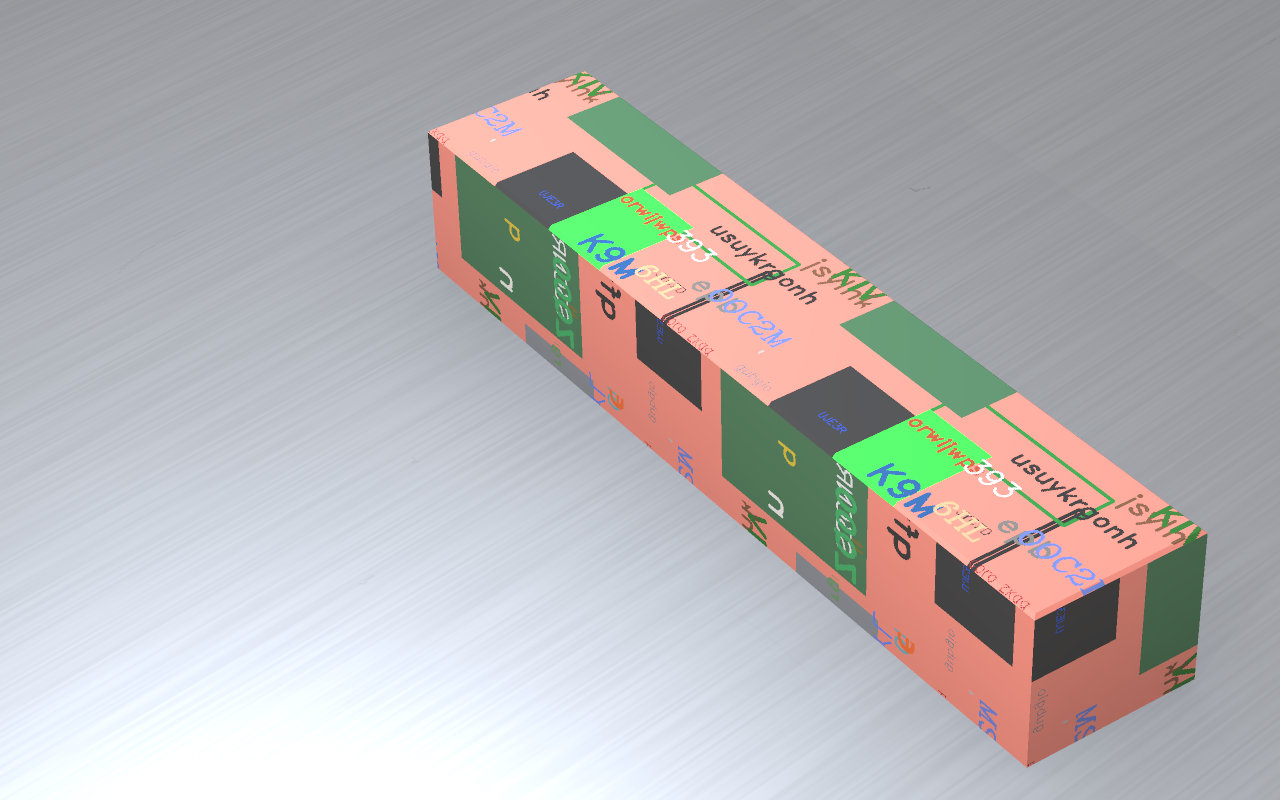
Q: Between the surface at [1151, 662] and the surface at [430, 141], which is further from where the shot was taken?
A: Depth comparison of the surface at [430, 141] and the surface at [1151, 662]: the farther is the surface at [430, 141].
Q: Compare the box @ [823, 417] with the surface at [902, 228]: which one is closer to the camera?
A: The nearer to the camera, of the box @ [823, 417] and the surface at [902, 228], is the box @ [823, 417].
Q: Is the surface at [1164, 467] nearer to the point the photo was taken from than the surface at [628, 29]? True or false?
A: true
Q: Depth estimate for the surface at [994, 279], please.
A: Looking through the camera, the surface at [994, 279] is about 806 mm away.
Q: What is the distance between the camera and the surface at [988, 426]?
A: The surface at [988, 426] lies at roughly 700 mm from the camera.
